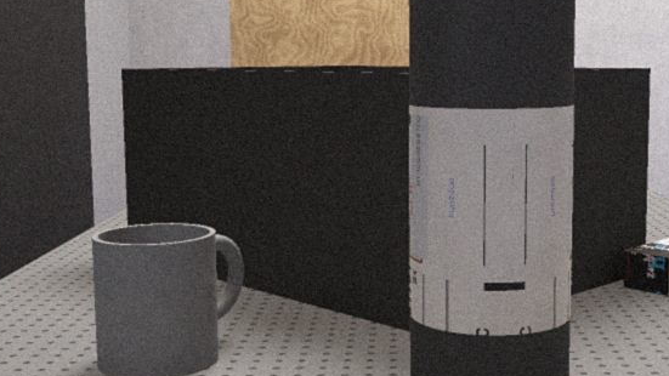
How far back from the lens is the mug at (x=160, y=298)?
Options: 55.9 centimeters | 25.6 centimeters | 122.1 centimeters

55.9 centimeters

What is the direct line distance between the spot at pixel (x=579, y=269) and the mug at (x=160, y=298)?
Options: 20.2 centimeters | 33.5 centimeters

33.5 centimeters

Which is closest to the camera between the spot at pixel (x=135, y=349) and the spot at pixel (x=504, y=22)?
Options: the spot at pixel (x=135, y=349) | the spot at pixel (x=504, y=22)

the spot at pixel (x=504, y=22)

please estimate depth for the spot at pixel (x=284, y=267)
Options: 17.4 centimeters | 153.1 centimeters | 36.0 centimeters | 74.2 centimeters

74.2 centimeters

